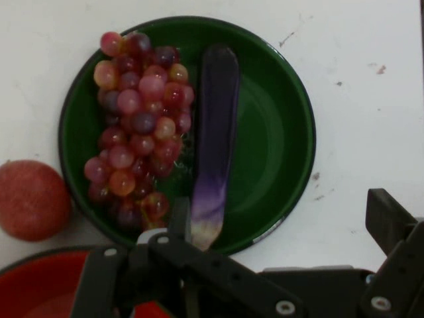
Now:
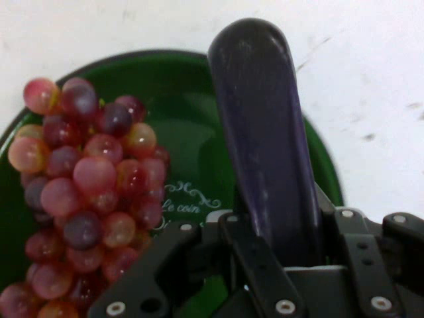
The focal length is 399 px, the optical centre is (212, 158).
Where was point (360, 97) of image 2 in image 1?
[333, 56]
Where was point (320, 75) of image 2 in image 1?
[306, 39]
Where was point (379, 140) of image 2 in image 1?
[346, 86]
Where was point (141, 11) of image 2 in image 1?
out of view
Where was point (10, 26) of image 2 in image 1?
out of view
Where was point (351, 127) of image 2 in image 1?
[326, 76]
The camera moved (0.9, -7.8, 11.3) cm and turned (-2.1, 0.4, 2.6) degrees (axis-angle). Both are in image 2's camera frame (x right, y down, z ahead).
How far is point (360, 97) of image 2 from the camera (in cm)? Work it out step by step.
In image 1: (333, 56)
Lens distortion: small
Without the rotation = (333, 56) rotated by (2.1, -0.4, -2.6) degrees = (326, 35)
Shift in y = 35 - 97 = -62 px
Pixels from centre = 35 - 158 = -123 px
Depth = (focal length * move down - pixels from centre * move ahead) / shift = (399 * (-7.8) - (-123) * 11.3) / (-62) = (-3112.2 - (-1389.9)) / (-62) = -1722.3 / (-62) = 27.8 cm
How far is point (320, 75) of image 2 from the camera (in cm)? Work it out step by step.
In image 1: (306, 39)
Lens distortion: small
Without the rotation = (306, 39) rotated by (2.1, -0.4, -2.6) degrees = (298, 19)
Shift in y = 19 - 75 = -56 px
Pixels from centre = 19 - 158 = -139 px
Depth = (focal length * move down - pixels from centre * move ahead) / shift = (399 * (-7.8) - (-139) * 11.3) / (-56) = (-3112.2 - (-1570.7)) / (-56) = -1541.5 / (-56) = 27.5 cm
